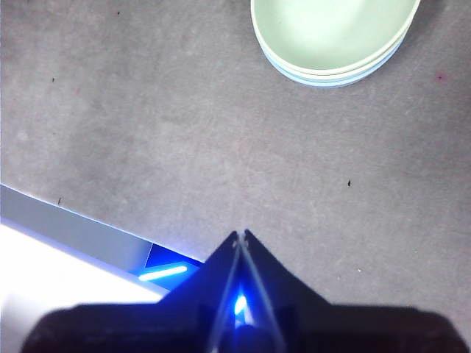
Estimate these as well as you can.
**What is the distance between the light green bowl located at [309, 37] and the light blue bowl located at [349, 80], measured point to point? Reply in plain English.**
About 88 mm, straight-line.

